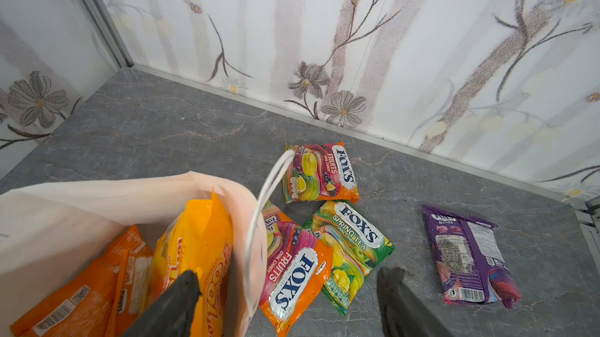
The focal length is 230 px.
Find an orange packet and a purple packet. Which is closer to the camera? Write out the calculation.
Orange packet: pixel (319, 176), depth: about 44.4 cm
Purple packet: pixel (476, 278), depth: about 37.4 cm
Comparison: 37.4 < 44.4
Closer to the camera: purple packet
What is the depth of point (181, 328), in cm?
8.8
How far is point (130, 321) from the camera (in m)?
0.251
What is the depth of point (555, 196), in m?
0.513
